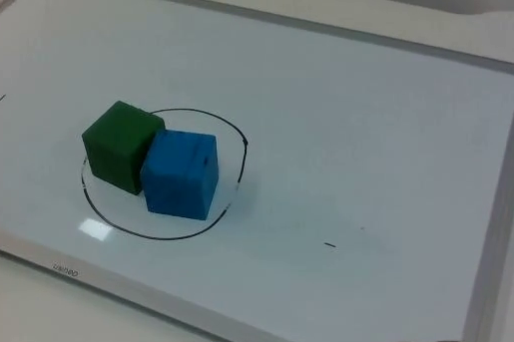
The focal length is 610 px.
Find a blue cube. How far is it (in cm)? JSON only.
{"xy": [180, 171], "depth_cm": 45.3}
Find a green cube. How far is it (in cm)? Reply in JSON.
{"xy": [118, 141], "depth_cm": 48.4}
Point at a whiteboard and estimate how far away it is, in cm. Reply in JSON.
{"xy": [348, 247], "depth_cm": 46.6}
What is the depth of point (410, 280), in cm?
44.4
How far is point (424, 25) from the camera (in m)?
0.663
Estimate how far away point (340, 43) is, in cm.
63.8
